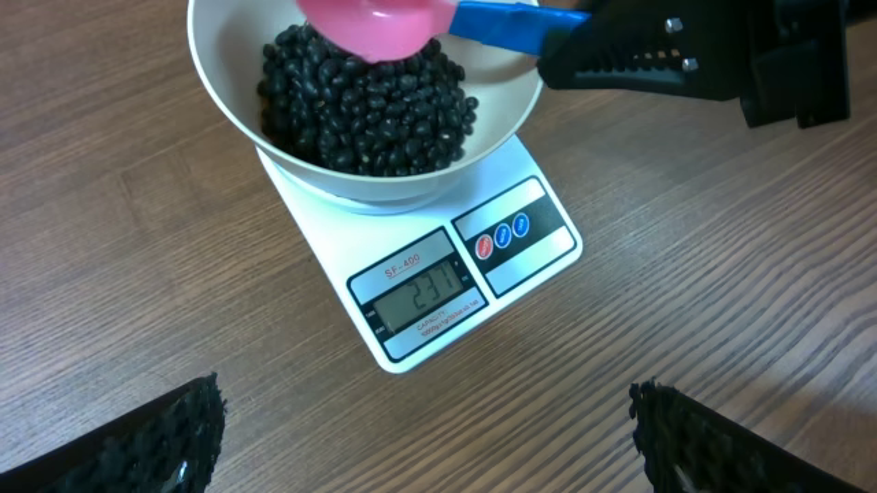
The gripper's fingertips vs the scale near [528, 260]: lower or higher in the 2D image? lower
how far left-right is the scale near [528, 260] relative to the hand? right 0.056 m
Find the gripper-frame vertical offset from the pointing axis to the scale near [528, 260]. down 0.058 m
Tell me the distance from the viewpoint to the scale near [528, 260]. 0.280 m
